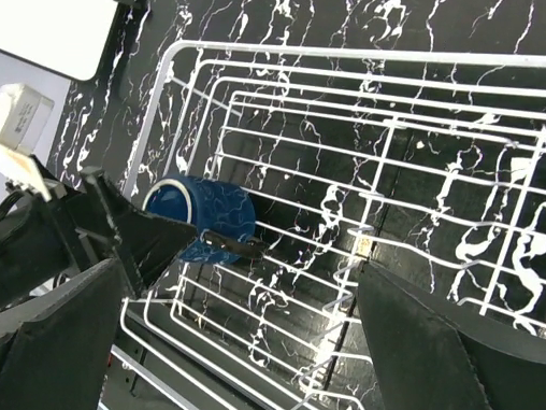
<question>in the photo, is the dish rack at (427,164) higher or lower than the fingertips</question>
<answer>higher</answer>
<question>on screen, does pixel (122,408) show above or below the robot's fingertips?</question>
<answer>below</answer>
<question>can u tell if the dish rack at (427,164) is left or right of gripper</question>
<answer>right</answer>
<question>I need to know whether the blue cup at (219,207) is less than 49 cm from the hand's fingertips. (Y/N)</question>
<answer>Y</answer>
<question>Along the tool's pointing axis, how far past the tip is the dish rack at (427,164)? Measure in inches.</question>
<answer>8</answer>
